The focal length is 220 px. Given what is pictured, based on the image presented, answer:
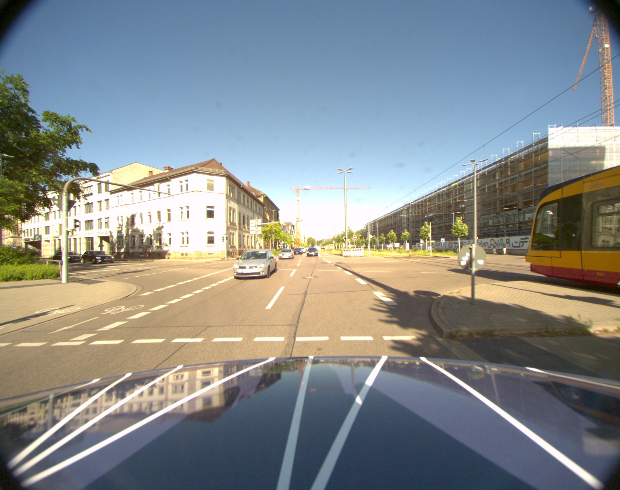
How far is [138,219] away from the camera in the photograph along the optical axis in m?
36.4

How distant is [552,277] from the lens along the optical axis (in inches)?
268

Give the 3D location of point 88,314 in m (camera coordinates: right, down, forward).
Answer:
(-6.31, 1.89, 6.18)

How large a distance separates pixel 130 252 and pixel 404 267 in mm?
43788

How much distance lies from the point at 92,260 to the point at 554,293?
34.2m

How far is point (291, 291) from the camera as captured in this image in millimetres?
8171

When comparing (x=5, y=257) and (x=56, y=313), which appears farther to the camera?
(x=5, y=257)

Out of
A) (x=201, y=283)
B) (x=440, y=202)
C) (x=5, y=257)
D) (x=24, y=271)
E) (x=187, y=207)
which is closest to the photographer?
(x=201, y=283)

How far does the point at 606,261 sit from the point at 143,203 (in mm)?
46567

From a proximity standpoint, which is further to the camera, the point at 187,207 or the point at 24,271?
the point at 187,207

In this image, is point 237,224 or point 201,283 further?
point 237,224

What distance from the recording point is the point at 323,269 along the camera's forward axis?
14.9 meters

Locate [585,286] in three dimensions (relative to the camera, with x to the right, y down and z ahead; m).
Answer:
(7.46, 1.07, 5.93)

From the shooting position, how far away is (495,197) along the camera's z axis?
55.6 m

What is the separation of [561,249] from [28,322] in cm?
1492

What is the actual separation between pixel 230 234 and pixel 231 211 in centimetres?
345

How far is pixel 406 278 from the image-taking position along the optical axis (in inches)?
406

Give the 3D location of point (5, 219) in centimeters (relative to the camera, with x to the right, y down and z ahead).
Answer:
(-1680, -154, 1195)

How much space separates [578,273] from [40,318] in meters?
14.7

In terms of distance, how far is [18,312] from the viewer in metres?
6.26

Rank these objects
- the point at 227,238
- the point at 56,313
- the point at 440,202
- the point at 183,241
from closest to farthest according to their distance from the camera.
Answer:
1. the point at 56,313
2. the point at 227,238
3. the point at 183,241
4. the point at 440,202

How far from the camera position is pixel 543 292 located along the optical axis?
244 inches

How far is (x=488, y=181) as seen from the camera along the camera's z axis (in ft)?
182
